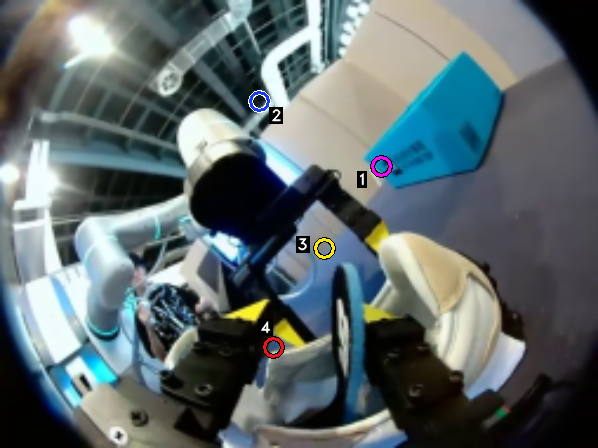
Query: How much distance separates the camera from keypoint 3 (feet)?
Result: 6.9
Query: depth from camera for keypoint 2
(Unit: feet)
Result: 15.9
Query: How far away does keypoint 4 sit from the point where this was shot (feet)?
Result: 1.5
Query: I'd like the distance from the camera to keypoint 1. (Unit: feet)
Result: 1.7
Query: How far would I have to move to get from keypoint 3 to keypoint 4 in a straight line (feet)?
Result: 5.4
